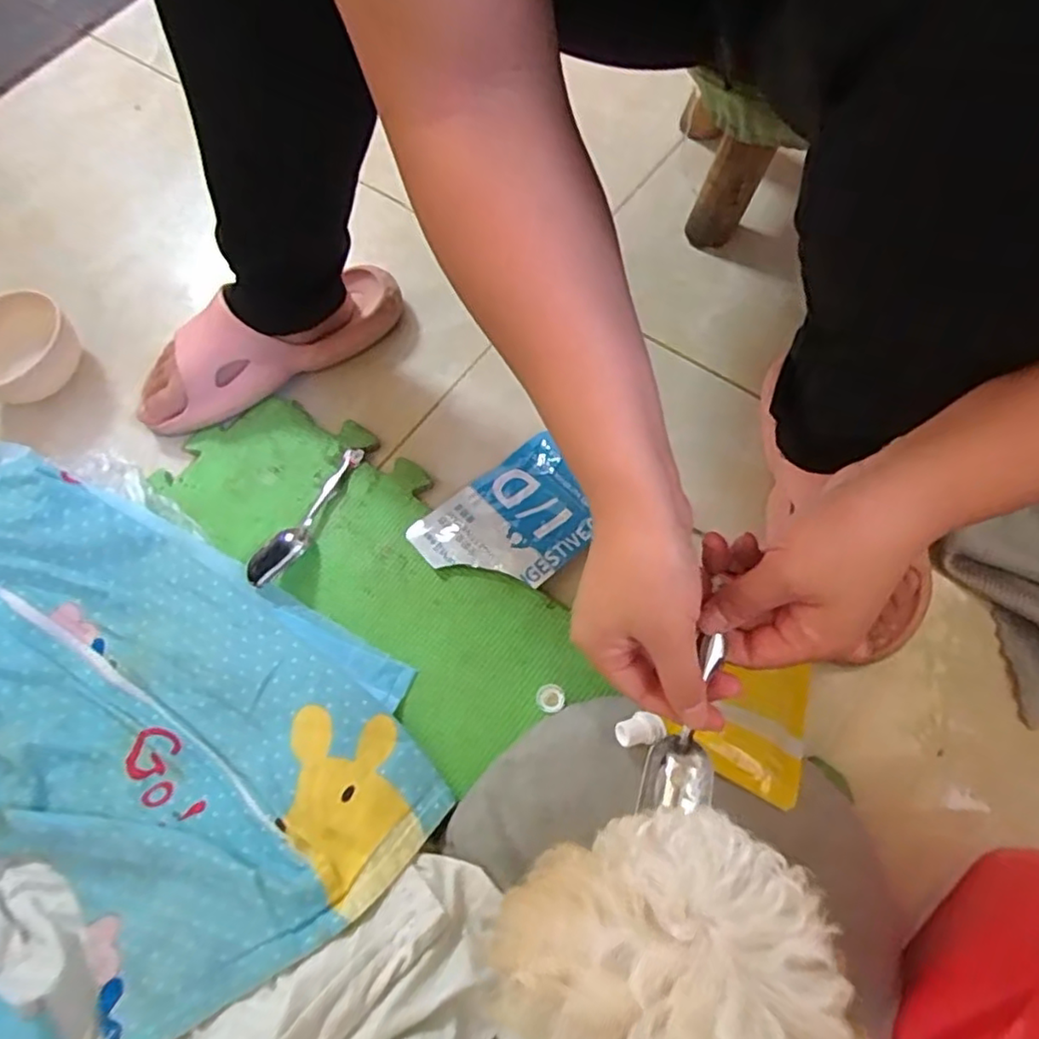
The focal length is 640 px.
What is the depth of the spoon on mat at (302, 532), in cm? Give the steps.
Edge pixels: (366, 453), (250, 584)
True size: about 14.3 cm
Size in the image = sqrt((366 - 250)^2 + (584 - 453)^2) = 175 px
Depth = focal length * true size / size in the image = 640 * 14.3 / 175 = 52.3 cm
